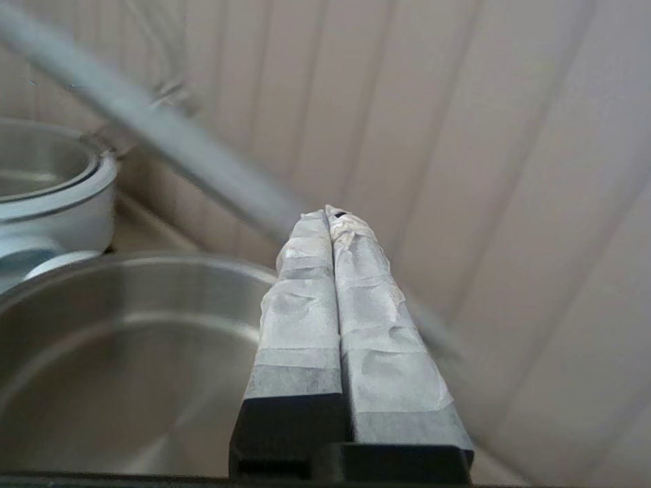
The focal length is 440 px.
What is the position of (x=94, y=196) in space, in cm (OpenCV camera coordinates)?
(-28.5, -5.9, 52.1)

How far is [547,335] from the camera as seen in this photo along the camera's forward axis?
0.371 meters

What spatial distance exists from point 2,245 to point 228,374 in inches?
10.66

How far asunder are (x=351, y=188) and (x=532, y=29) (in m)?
0.204

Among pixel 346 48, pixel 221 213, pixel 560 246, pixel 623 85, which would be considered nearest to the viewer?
pixel 623 85

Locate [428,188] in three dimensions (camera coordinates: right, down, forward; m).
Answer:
(0.092, -0.050, 0.404)

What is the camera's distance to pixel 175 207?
2.229 ft

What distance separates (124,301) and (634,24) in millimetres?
473

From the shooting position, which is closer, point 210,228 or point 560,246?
point 560,246

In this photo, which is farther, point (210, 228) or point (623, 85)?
point (210, 228)

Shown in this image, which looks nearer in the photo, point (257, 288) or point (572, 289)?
point (572, 289)

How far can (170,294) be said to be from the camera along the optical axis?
0.456m

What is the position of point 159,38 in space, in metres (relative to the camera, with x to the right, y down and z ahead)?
(-0.230, -0.284, 0.591)

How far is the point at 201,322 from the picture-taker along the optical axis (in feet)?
1.547

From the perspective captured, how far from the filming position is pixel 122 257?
42.5cm

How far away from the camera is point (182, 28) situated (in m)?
0.558

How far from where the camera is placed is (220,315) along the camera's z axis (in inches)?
18.65

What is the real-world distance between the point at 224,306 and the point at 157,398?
0.114m

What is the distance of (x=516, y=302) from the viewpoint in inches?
14.97

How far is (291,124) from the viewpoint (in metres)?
0.486

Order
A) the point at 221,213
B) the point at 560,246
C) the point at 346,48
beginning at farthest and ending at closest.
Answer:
1. the point at 221,213
2. the point at 346,48
3. the point at 560,246

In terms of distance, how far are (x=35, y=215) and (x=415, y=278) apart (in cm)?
40.6

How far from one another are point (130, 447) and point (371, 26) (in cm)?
42.4
